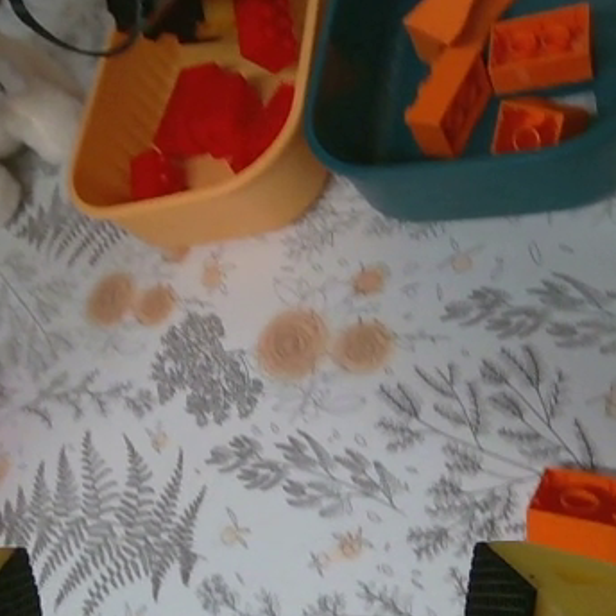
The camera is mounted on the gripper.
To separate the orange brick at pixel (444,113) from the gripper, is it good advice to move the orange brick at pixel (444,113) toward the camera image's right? yes
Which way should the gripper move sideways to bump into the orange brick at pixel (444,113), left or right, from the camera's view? right
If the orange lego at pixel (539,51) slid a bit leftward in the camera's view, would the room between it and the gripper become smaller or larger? smaller
